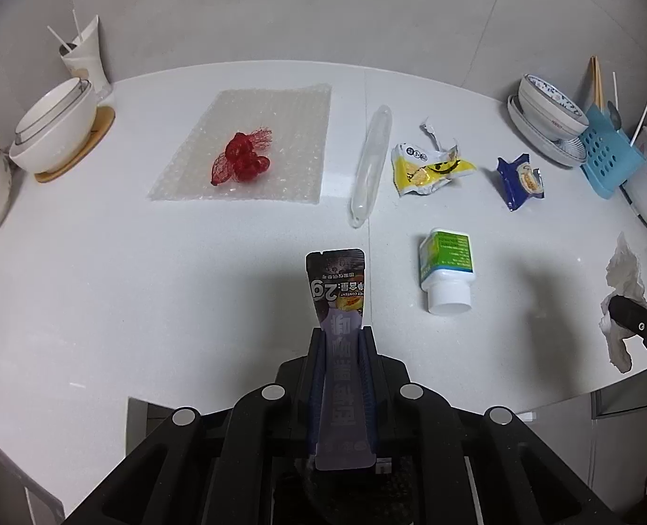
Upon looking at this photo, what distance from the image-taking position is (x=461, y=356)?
0.729ft

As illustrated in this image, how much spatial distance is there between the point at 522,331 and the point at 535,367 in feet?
0.13

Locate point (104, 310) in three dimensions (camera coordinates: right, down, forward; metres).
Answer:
(-0.212, 0.044, 0.220)

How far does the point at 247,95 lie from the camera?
37.0cm

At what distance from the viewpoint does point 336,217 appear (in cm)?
27.8

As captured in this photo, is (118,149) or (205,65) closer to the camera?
(118,149)

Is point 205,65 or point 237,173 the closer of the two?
point 237,173

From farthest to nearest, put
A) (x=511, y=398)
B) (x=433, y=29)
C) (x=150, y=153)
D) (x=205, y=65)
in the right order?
(x=205, y=65)
(x=433, y=29)
(x=150, y=153)
(x=511, y=398)

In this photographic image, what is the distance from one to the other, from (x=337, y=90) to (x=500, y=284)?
0.35m

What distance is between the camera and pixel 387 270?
0.838 feet

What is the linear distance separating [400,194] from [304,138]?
134 millimetres

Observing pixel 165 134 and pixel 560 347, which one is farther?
pixel 165 134

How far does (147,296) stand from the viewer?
230 millimetres

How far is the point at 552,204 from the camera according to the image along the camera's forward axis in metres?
0.32

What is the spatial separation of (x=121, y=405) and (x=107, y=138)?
0.39 m

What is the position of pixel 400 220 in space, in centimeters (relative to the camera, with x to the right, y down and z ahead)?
(7.7, -4.2, 28.2)

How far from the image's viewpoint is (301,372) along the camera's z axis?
0.288 ft

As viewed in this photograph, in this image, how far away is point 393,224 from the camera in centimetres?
27.9

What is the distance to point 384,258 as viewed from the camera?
0.857 feet

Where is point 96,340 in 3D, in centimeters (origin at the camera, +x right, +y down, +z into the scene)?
(-21.6, 7.1, 20.6)

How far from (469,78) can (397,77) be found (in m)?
0.15

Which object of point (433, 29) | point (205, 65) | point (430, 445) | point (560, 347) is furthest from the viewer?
point (205, 65)

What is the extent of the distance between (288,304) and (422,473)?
19.8 centimetres
